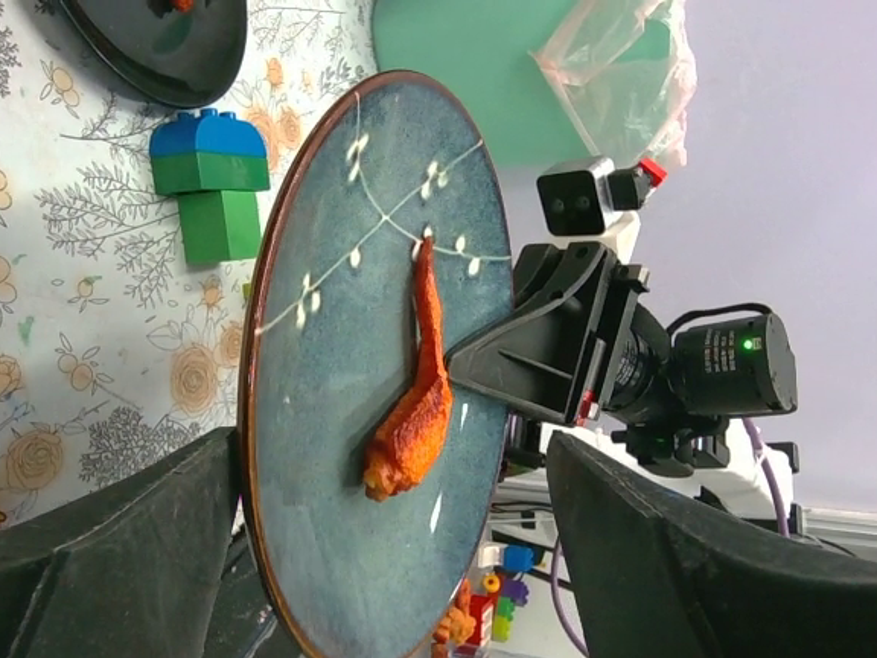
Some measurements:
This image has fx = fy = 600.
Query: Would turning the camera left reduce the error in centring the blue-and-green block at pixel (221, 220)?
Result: yes
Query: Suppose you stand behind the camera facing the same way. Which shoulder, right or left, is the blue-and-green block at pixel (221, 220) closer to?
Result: left
